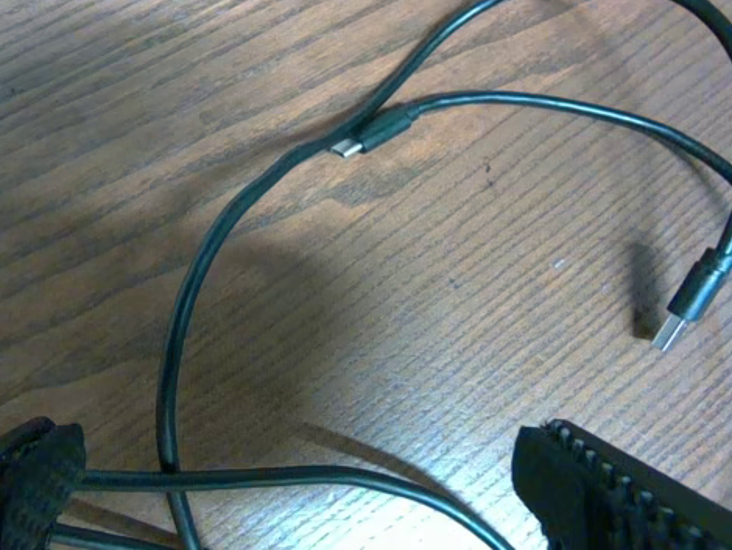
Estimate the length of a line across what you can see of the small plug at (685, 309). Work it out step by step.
Physical size: about 3.6 cm
Opposite edges: (661, 350), (719, 255)
Apparent size = sqrt((719 - 661)^2 + (350 - 255)^2) = 111 px
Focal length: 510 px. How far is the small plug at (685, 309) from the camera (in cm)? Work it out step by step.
Distance = focal length * physical size / apparent size = 510 * 3.6 / 111 = 16.5 cm
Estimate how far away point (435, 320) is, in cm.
16.6
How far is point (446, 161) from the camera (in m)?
0.18
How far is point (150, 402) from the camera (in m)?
0.15
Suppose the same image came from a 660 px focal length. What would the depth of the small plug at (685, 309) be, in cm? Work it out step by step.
Distance = focal length * physical size / apparent size = 660 * 3.6 / 111 = 21.4 cm
